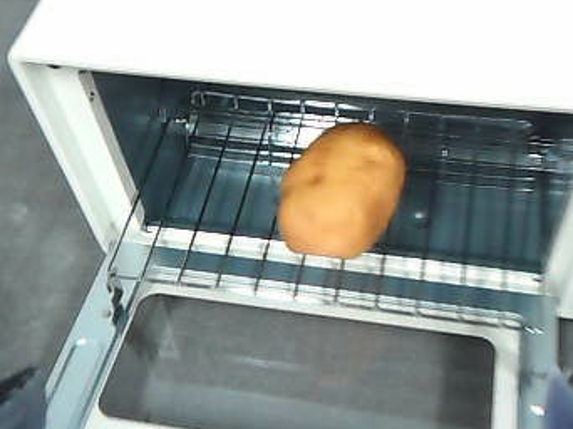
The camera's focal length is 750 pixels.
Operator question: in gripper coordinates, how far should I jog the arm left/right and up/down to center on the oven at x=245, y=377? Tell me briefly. You'd move 1.5 inches to the left and 7.2 inches down.
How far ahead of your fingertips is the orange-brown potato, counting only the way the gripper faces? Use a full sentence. The gripper's remaining advance to be level with the orange-brown potato is 10.5 inches.
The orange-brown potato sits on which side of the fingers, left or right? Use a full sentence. With the gripper as reference, the orange-brown potato sits to the right.
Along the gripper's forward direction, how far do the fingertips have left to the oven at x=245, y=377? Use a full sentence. Along the gripper's pointing direction, the oven lies ahead of the fingertips by 11.8 inches.
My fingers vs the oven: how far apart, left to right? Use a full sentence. Compared with the fingertips, the oven sits off to the side by 1.5 inches to the left.
